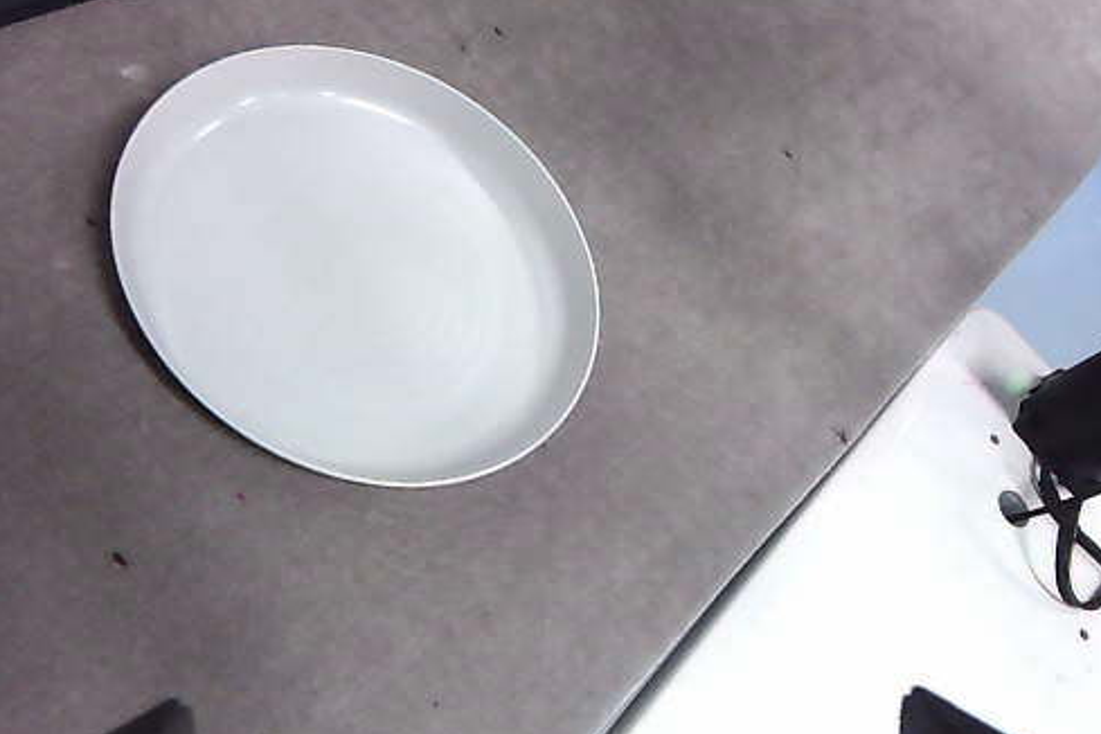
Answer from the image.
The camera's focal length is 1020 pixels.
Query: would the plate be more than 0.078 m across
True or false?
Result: true
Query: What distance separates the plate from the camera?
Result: 0.397 m
